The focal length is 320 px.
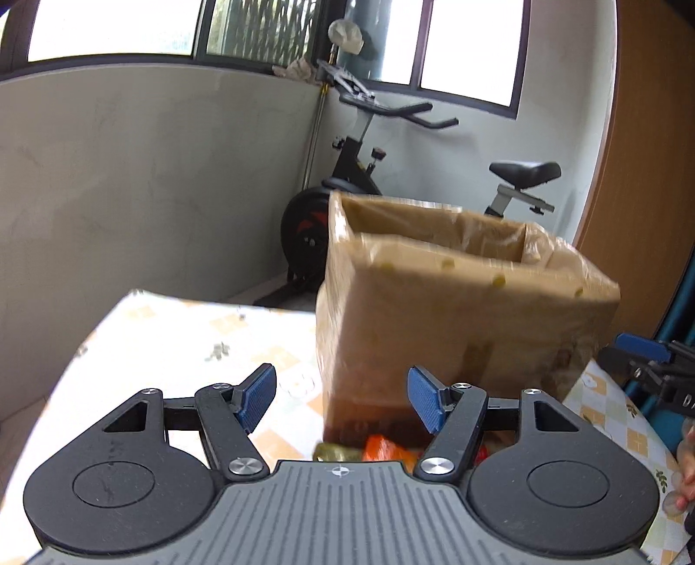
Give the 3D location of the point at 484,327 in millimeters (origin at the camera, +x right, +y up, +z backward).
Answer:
(111, -31, -232)

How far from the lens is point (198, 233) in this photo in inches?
45.18

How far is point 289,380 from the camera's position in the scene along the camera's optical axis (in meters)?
0.387

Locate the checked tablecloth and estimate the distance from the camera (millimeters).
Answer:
(183, 338), 417 millimeters

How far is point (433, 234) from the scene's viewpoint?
0.393 meters

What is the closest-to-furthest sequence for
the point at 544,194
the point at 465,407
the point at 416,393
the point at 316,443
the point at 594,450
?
the point at 594,450 → the point at 465,407 → the point at 416,393 → the point at 316,443 → the point at 544,194

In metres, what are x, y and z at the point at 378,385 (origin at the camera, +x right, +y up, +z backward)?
(0.029, -0.080, -0.256)

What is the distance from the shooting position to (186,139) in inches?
36.90

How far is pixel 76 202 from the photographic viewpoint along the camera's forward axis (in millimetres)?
679

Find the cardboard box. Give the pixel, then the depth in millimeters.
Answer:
(456,313), 224 millimeters

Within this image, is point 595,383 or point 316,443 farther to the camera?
point 595,383

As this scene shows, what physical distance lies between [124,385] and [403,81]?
1670 millimetres

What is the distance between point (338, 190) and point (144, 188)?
0.745 m

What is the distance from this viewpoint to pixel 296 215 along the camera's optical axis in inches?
55.30

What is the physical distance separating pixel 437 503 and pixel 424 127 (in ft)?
4.563

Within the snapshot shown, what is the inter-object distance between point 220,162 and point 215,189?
0.108 m

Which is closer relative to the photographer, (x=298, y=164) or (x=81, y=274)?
(x=81, y=274)

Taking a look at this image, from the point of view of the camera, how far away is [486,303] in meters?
0.220

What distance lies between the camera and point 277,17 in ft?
3.965
